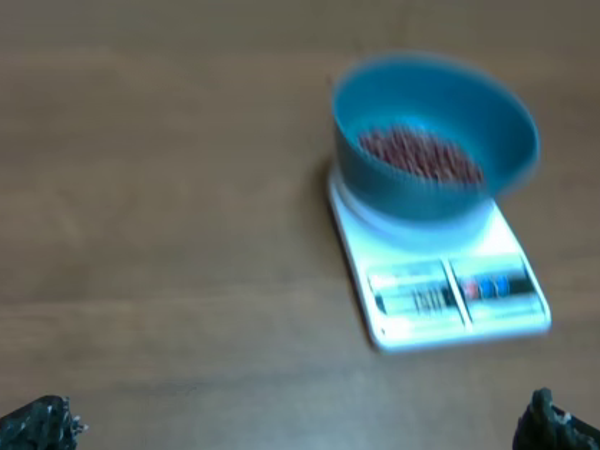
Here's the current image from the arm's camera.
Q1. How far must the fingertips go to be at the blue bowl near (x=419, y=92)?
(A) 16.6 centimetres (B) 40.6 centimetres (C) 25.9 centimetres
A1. B

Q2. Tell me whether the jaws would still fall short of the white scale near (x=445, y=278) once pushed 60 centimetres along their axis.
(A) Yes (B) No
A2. B

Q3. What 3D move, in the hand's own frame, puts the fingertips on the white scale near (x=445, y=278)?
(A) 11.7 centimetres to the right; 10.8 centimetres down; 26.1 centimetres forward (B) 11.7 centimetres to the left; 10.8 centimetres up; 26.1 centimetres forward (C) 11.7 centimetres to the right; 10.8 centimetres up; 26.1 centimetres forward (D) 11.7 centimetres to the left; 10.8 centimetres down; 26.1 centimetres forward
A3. A

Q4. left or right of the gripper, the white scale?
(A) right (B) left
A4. A

